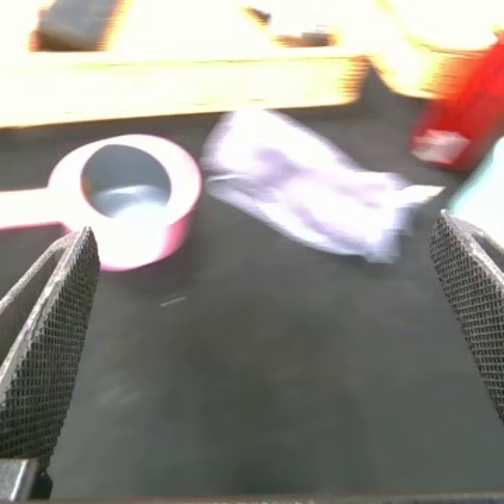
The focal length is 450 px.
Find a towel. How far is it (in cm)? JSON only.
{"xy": [282, 174], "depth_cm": 38.6}
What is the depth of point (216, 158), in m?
0.41
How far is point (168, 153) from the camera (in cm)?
34.7
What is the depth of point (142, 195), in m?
0.38
